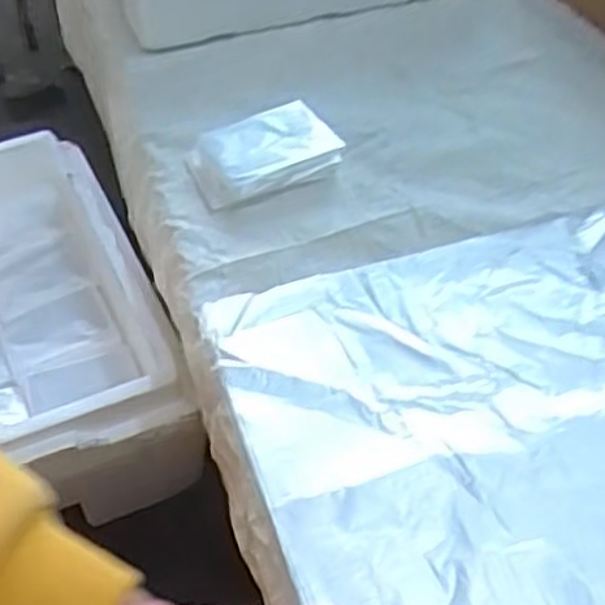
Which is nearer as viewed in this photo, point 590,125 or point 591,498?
point 591,498

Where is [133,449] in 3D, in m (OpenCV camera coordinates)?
(-0.114, 0.099, 0.533)

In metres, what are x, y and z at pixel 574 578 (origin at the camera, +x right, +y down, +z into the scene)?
(0.123, 0.127, 0.379)

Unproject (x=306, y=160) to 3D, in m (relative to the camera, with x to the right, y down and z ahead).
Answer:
(0.001, -0.093, 0.553)

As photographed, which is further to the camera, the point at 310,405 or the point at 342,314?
the point at 342,314

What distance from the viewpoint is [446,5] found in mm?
716

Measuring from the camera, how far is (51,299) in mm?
639

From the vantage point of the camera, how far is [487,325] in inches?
18.86

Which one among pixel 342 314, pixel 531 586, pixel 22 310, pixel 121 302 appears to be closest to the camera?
pixel 531 586

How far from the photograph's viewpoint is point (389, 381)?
1.481ft

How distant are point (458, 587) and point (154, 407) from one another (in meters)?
0.24

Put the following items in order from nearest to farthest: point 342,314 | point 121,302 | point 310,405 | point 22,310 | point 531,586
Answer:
point 531,586, point 310,405, point 342,314, point 121,302, point 22,310

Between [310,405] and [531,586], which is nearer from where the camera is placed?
[531,586]

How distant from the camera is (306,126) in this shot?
22.46 inches

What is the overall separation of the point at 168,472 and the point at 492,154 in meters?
0.32

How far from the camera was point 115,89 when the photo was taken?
65.0cm

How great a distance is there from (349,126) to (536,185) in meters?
0.13

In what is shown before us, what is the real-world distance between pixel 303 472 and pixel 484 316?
15.0cm

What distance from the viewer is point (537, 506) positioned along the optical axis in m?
0.40

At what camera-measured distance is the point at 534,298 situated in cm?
49.5

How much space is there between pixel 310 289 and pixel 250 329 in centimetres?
4.7

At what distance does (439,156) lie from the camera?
0.59 meters

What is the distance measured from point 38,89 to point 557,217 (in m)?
1.29
